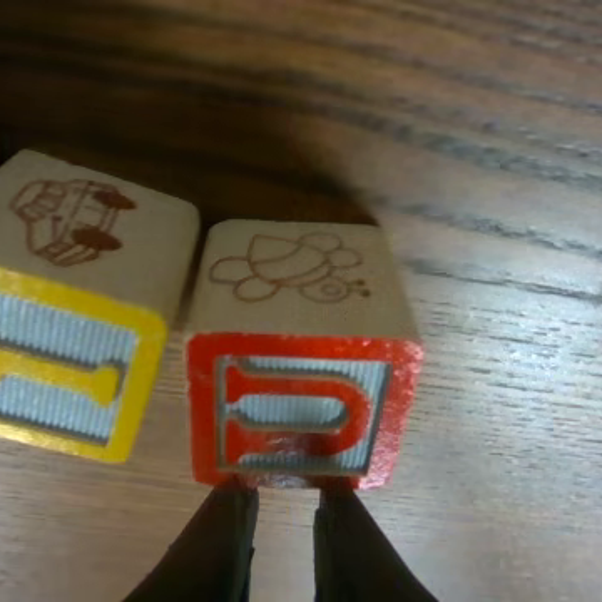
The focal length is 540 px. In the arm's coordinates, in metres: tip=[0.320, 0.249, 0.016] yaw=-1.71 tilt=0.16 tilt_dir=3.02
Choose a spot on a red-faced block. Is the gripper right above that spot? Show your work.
Red-faced block: pixel (303, 410)
Going straight down, the gripper lands at: (280, 399)
Error right in the picture ~ 0.003 m
Error up in the picture ~ 0.028 m (as if seen from straight overhead; perspective puts the point's pixel below the landing spot)
Picture right, in the arm's axes = (cos(yaw), sin(yaw)) = (cos(-1.71), sin(-1.71)) = (-0.139, -0.990)
Picture up, in the arm's axes = (-sin(yaw), cos(yaw)) = (0.990, -0.139)
Move = error right * picture right + error up * picture up = 0.003 * (-0.139, -0.990) + 0.028 * (0.990, -0.139) = (0.027, -0.007) m
New position = tip + move = (0.320, 0.249) + (0.027, -0.007) = (0.347, 0.242) m
Length of the move = sqrt(0.027**2 + (-0.007)**2) = 0.028 m
Lined up (within 0.02 m)? 0.028 >= 0.02, so no
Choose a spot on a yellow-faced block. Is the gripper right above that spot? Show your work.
Yellow-faced block: pixel (54, 318)
Going straight down, the gripper lands at: (280, 399)
Error right in the picture ~ -0.027 m
Error up in the picture ~ 0.043 m
Picture right, in the arm's axes = (cos(yaw), sin(yaw)) = (cos(-1.71), sin(-1.71)) = (-0.139, -0.990)
Picture up, in the arm's axes = (-sin(yaw), cos(yaw)) = (0.990, -0.139)
Move = error right * picture right + error up * picture up = -0.027 * (-0.139, -0.990) + 0.043 * (0.990, -0.139) = (0.046, 0.021) m
New position = tip + move = (0.320, 0.249) + (0.046, 0.021) = (0.366, 0.270) m
Length of the move = sqrt(0.046**2 + 0.021**2) = 0.051 m
Lined up (within 0.02 m)? 0.051 >= 0.02, so no
